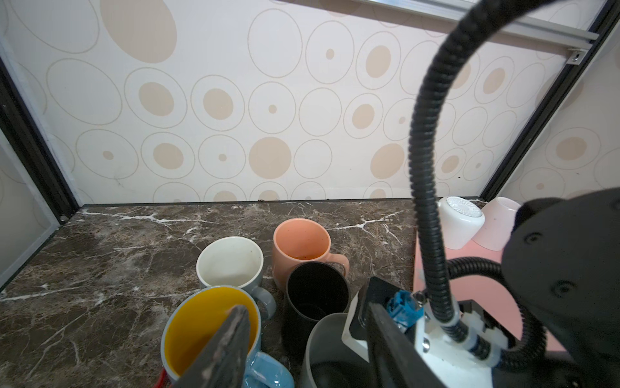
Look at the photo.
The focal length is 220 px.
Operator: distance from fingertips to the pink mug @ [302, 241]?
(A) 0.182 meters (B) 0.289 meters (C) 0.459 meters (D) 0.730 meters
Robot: (B)
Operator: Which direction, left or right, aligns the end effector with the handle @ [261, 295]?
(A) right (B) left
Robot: (B)
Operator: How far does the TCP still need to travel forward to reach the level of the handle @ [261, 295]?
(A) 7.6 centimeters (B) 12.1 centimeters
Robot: (B)
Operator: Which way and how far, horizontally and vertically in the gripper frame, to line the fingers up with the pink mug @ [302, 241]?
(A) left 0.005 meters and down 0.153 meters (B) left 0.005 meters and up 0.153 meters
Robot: (A)
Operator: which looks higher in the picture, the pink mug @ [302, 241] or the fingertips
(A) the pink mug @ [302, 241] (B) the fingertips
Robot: (A)
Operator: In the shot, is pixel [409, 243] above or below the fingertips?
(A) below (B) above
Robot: (B)
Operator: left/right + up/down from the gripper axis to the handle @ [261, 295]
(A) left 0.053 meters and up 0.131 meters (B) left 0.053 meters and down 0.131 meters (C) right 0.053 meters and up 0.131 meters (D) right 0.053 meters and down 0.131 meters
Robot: (B)
